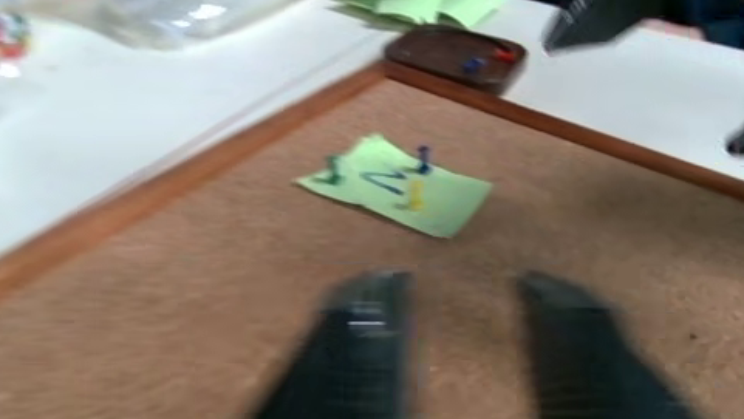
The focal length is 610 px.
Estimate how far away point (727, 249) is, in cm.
26.8
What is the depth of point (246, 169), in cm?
28.4
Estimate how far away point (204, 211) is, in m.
0.26
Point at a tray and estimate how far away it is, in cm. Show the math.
Location: (457, 56)
Edges: (397, 37), (519, 73)
Apparent size = √((519 − 397)² + (73 − 37)²) = 127 px
Physical size ≈ 9.3 cm
Distance from the camera = focal length × physical size / apparent size = 610 × 9.3 / 127 = 44.7 cm
